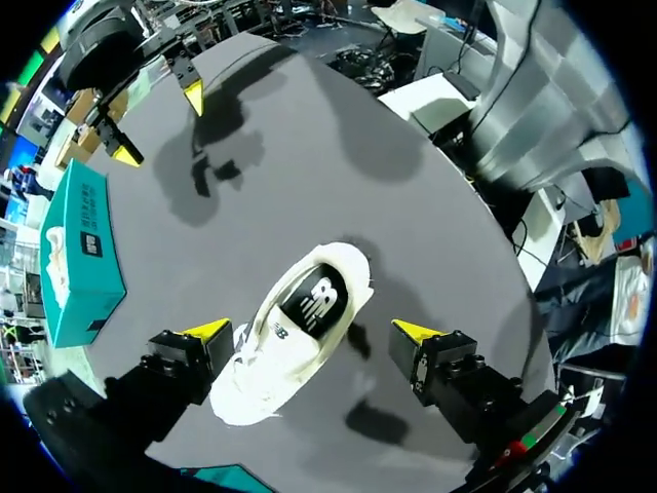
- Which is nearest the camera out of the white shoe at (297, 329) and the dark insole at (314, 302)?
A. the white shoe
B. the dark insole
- A.
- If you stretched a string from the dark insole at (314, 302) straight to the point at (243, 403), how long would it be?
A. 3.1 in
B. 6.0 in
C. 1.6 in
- B.
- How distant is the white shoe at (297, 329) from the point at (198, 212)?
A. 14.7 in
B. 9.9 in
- B.
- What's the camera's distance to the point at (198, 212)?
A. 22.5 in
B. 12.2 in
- B.
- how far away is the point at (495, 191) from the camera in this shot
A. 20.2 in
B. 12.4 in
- A.
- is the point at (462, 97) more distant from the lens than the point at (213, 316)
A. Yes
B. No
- A.
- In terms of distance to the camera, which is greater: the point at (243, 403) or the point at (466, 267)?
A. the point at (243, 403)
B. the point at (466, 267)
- B.
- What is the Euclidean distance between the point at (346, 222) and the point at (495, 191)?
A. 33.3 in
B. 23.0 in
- B.
